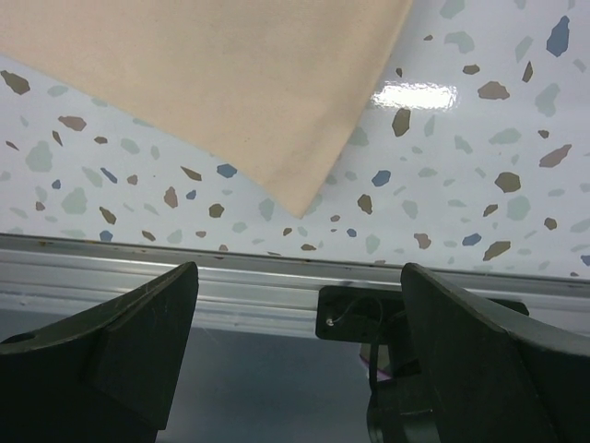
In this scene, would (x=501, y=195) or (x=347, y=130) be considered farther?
(x=501, y=195)

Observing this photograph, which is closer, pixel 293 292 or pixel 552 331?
pixel 552 331

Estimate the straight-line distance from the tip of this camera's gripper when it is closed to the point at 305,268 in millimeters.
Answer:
195

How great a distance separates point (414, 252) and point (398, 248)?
15 mm

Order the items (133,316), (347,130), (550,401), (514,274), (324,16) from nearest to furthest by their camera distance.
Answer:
(550,401), (133,316), (324,16), (347,130), (514,274)

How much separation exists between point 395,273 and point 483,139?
0.140 meters

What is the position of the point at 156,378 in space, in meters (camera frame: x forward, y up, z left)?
(0.107, -0.045, 0.043)

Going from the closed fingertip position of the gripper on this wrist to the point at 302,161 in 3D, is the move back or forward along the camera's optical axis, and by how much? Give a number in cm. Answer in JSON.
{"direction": "forward", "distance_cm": 13.0}

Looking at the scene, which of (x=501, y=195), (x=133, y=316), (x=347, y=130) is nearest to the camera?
(x=133, y=316)

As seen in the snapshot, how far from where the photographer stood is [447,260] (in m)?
0.325

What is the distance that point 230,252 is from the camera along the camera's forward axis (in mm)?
339

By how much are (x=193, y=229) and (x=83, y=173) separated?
0.329 feet

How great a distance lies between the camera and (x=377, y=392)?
10.70 inches

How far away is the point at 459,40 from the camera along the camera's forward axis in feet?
0.733

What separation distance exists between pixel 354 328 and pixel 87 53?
324 mm

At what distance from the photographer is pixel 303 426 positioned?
502 millimetres

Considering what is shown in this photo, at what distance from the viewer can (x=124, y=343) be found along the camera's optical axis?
0.289ft

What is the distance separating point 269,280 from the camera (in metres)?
0.354

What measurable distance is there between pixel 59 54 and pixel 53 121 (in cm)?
5.3

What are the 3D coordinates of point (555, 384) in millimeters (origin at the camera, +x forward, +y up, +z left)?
(59, -26, -42)

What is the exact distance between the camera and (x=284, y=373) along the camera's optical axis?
438 millimetres

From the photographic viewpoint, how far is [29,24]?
0.237 metres

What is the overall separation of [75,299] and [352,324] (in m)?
0.299

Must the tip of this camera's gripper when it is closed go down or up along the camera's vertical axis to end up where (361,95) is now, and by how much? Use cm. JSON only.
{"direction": "up", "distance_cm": 10.8}

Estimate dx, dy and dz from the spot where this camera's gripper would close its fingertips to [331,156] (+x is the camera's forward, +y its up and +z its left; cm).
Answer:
(12.5, 7.1, -2.3)

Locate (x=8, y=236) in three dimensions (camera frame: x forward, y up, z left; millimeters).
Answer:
(353, -9, 289)

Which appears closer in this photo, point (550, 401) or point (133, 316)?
point (550, 401)
